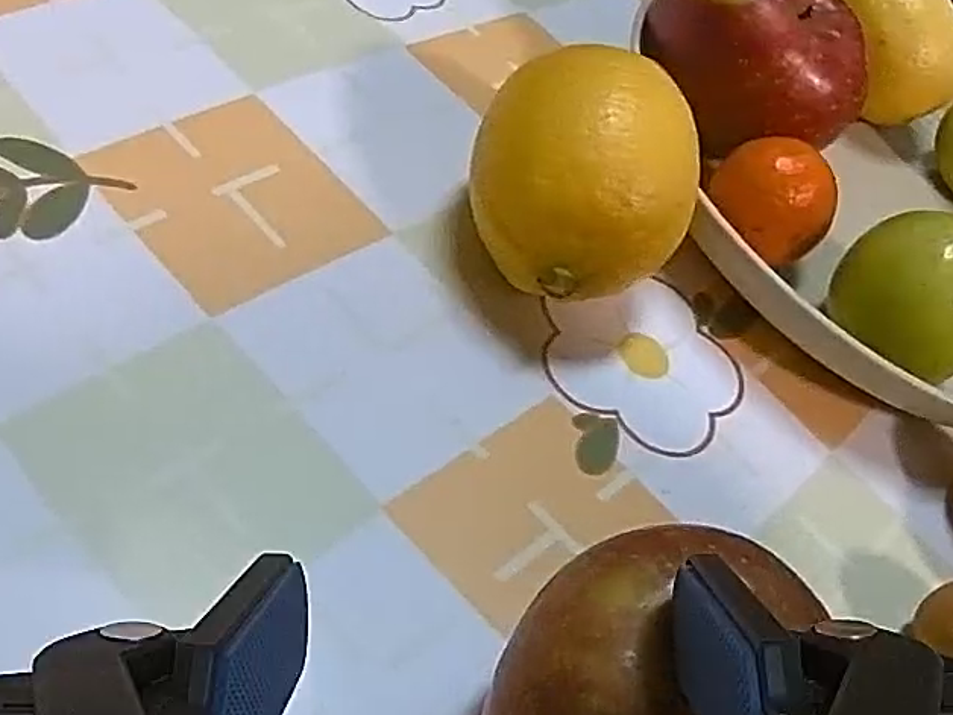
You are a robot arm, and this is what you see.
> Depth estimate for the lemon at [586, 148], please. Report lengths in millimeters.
247 millimeters
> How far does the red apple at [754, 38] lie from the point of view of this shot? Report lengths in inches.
11.7 inches
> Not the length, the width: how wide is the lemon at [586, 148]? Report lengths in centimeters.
5.2 centimeters
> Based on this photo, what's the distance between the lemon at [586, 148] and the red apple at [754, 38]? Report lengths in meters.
0.081 meters
